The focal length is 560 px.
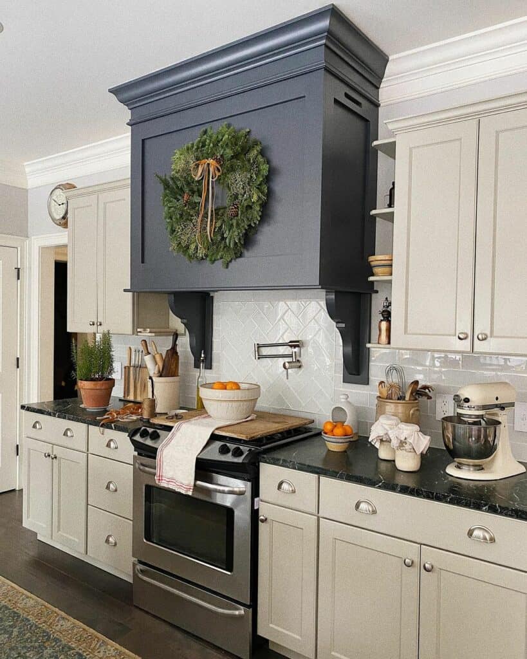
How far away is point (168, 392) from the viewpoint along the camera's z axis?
323cm

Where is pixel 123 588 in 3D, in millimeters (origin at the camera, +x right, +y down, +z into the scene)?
(-764, 1411, 3043)

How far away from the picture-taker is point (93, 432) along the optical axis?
3.22 meters

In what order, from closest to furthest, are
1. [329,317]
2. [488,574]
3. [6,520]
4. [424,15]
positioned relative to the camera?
1. [488,574]
2. [424,15]
3. [329,317]
4. [6,520]

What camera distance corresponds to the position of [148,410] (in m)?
3.08

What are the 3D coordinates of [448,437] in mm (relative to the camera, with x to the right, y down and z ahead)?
(711, 414, 2145)

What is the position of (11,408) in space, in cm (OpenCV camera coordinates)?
(-208, 65, 460)

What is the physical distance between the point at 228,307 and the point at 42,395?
2217 mm

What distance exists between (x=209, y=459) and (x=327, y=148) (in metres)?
1.46

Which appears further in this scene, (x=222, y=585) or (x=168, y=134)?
(x=168, y=134)

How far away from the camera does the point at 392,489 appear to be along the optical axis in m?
2.05

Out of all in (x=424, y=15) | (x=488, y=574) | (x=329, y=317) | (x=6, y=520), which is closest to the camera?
(x=488, y=574)

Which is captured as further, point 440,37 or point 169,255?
point 169,255

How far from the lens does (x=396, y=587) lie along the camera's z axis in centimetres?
205

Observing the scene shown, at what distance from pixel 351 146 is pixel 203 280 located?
963mm

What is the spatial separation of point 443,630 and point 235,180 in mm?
2017

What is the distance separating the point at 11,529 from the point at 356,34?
3.69m

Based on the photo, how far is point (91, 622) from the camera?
2.72m

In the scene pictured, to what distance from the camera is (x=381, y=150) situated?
2.54 m

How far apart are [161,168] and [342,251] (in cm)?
115

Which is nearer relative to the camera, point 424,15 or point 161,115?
point 424,15

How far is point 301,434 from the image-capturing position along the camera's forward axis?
2746 millimetres

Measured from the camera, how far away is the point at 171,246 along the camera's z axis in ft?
9.53
